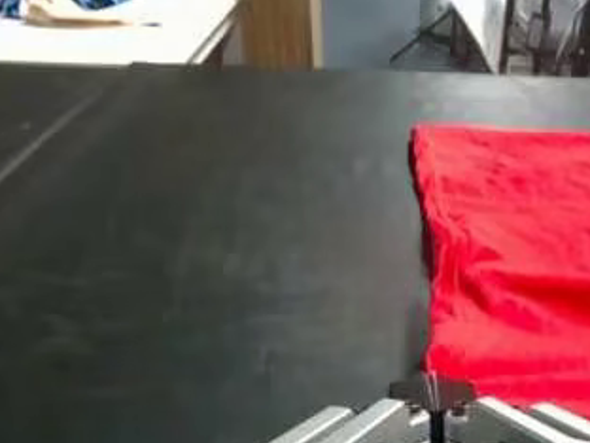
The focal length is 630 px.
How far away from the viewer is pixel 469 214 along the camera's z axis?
377mm

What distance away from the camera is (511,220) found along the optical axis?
36.7 cm

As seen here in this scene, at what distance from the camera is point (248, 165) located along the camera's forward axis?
1.523 feet

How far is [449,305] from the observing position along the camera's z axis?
0.297 meters

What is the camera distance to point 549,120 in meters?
0.527

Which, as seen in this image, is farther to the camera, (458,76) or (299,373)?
(458,76)

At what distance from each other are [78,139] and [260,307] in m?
0.266

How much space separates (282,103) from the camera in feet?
1.885

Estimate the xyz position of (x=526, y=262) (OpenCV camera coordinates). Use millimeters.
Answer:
(125, 22, 321)

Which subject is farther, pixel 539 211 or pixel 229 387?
pixel 539 211

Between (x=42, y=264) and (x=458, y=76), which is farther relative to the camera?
(x=458, y=76)

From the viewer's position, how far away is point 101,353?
296mm

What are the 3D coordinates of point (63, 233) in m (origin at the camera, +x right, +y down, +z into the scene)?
(-0.131, 0.008, 0.391)

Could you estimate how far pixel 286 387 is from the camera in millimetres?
270

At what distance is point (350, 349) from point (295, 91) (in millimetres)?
360

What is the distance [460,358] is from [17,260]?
9.69 inches

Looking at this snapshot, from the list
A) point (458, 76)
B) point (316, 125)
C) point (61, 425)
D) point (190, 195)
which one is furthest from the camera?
point (458, 76)

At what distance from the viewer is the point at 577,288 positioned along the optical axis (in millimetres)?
288

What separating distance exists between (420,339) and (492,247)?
0.260 feet

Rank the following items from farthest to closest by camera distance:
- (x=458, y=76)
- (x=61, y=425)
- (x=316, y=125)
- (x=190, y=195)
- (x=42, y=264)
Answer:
1. (x=458, y=76)
2. (x=316, y=125)
3. (x=190, y=195)
4. (x=42, y=264)
5. (x=61, y=425)

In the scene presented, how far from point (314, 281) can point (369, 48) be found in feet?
10.988

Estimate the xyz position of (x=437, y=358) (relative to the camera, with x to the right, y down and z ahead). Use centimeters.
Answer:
(6.3, 6.0, 26.7)

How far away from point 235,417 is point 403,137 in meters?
0.307
